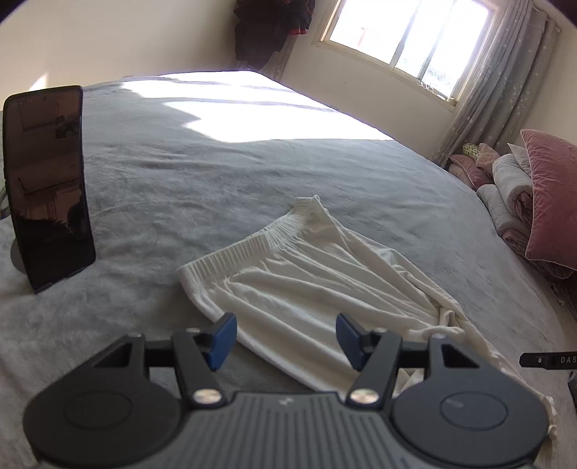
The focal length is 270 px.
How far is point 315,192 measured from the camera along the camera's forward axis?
0.432 metres

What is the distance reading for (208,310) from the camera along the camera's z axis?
0.204 m

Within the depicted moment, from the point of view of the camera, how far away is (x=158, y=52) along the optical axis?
1.238 meters

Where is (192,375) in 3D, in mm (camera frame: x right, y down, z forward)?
(-27, 34, 68)

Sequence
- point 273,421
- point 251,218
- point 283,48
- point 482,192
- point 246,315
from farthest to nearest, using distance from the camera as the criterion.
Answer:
point 283,48 > point 482,192 > point 251,218 > point 246,315 > point 273,421

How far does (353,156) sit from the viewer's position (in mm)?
694

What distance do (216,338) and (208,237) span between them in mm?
184

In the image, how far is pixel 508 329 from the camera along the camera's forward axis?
0.361m

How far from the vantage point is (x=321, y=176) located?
49.6 centimetres

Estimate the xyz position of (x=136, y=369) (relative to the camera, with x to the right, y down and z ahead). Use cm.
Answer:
(-4.5, 3.5, 6.7)

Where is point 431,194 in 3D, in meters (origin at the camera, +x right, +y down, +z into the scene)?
(0.457, -0.188, 0.746)

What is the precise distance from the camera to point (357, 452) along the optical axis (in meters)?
0.042

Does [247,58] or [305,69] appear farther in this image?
[305,69]

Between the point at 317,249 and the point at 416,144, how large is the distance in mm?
2334

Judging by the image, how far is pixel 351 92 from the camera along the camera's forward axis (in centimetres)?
206.8

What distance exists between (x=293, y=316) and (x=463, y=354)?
173 mm

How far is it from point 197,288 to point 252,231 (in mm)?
112

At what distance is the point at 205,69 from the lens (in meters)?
1.692

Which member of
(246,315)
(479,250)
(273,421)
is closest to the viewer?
(273,421)

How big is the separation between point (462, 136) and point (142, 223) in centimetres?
244.3

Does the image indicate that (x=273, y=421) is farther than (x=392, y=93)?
No

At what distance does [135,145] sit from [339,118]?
3.391ft

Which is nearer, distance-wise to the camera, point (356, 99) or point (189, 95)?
point (189, 95)
